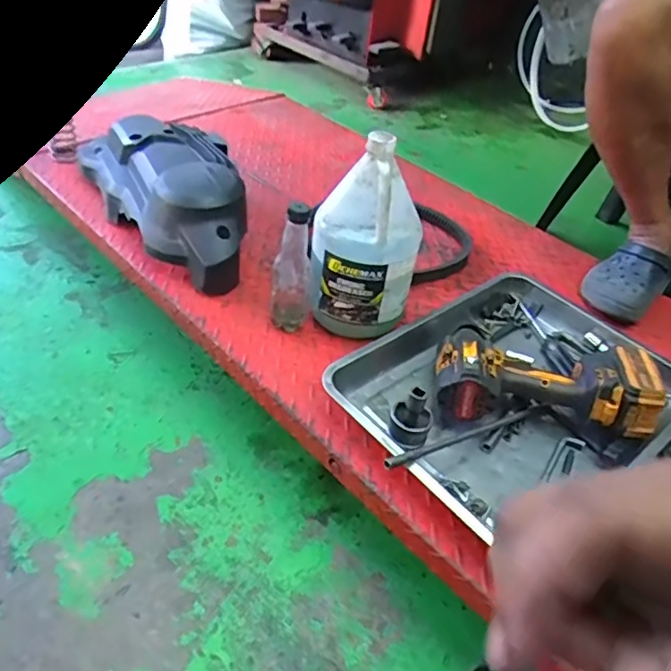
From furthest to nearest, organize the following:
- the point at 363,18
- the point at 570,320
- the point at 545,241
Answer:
1. the point at 363,18
2. the point at 545,241
3. the point at 570,320

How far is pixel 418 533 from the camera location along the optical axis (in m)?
0.647

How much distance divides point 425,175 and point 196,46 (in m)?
1.424

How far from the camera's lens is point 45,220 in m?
1.274

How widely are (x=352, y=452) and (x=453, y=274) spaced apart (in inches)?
16.40

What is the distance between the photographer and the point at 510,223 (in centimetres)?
115.9

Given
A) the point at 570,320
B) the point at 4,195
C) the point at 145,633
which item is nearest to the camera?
the point at 145,633

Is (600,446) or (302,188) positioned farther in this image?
(302,188)

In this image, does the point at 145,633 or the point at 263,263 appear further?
the point at 263,263

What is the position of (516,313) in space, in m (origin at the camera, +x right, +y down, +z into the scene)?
(0.293, -0.035, 0.935)

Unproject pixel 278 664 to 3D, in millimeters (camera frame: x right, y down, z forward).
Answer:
(-66, 385, 677)

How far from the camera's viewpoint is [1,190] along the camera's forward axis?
1.324 m

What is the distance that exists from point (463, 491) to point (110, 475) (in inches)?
19.37

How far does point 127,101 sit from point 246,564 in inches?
52.31

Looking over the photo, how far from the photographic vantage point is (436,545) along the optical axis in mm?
638

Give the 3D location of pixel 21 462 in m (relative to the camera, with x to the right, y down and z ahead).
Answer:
(-0.453, 0.182, 0.833)

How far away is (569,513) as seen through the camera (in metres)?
0.142

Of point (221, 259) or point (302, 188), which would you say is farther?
point (302, 188)

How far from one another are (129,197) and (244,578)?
63.8cm

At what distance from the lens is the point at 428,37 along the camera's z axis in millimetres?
1793

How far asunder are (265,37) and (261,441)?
1.748m

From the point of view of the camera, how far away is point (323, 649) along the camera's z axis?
2.275ft

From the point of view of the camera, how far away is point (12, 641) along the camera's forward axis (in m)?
0.660
